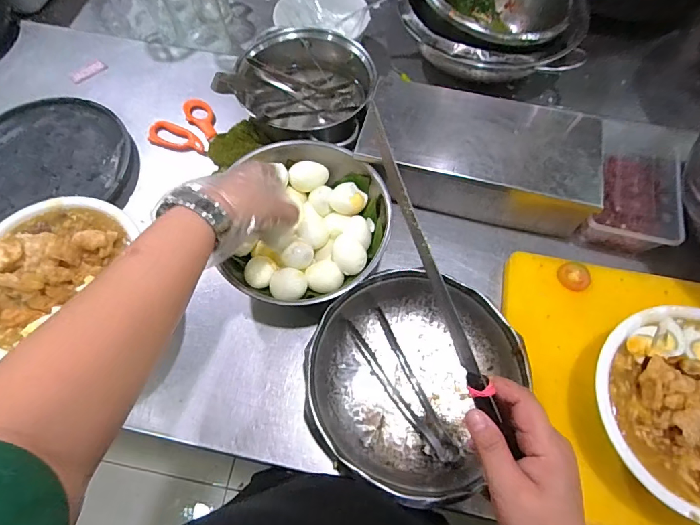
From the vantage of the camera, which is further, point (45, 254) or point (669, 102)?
point (669, 102)

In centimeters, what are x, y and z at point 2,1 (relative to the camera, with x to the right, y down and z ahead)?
(-66.0, -49.5, 79.0)

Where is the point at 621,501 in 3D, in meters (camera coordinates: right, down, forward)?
(0.273, 0.241, 0.420)

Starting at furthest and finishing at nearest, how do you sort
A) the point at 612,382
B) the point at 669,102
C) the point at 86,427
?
1. the point at 669,102
2. the point at 612,382
3. the point at 86,427

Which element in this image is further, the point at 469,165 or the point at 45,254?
the point at 469,165

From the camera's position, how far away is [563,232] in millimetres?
565

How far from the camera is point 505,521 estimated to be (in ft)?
0.898

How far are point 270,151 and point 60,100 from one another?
1.256 feet

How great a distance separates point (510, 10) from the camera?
84.8 centimetres

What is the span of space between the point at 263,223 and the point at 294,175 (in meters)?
0.168

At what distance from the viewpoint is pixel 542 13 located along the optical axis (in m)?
0.791

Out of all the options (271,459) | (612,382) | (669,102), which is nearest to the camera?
(612,382)

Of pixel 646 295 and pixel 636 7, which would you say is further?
pixel 636 7

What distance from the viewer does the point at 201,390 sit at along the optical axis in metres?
0.495

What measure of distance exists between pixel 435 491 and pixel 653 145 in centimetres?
56.7

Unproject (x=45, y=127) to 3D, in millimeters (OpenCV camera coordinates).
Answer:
(-477, -212, 652)

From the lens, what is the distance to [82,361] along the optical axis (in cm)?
28.6

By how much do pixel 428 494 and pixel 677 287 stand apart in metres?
0.412

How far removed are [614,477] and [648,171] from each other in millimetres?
413

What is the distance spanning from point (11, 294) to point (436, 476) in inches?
19.87

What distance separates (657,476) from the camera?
377mm

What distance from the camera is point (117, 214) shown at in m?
0.524

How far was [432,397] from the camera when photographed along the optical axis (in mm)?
488
